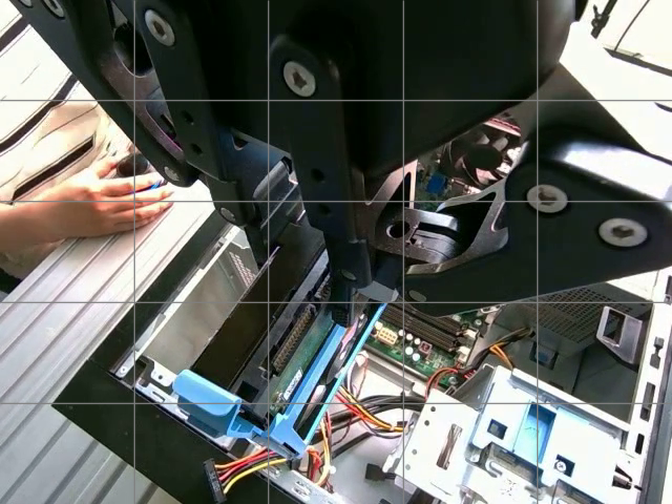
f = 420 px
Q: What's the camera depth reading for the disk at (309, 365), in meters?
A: 0.159
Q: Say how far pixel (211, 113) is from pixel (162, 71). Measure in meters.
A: 0.011
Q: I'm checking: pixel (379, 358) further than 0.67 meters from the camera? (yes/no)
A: no
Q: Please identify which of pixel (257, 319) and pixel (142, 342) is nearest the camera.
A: pixel (257, 319)
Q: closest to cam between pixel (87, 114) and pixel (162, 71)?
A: pixel (162, 71)
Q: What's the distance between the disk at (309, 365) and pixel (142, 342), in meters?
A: 0.191
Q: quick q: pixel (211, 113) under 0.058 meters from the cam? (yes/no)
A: no
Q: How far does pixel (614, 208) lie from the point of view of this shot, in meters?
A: 0.064
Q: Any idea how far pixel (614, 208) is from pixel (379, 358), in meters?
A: 0.400
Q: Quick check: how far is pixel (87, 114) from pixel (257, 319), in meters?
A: 0.667
